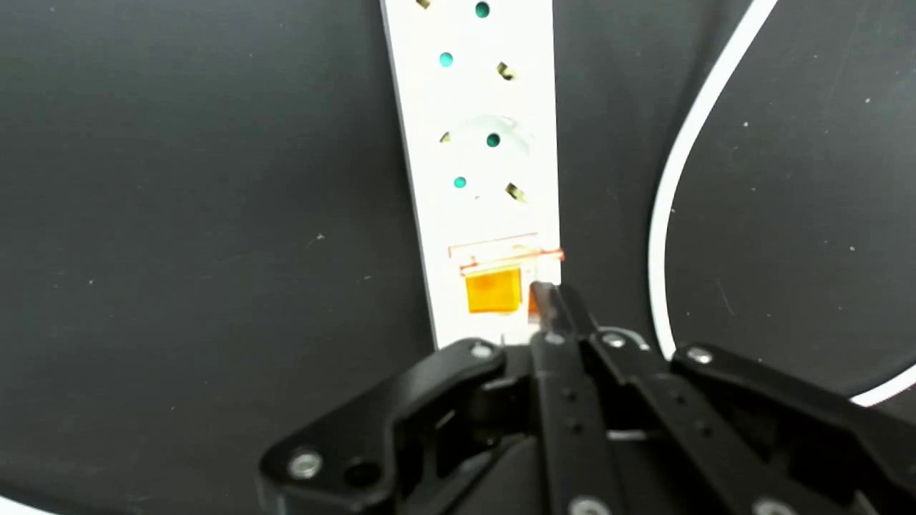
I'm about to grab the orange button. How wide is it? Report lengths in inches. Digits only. 0.8
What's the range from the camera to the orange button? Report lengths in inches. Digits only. 7.5
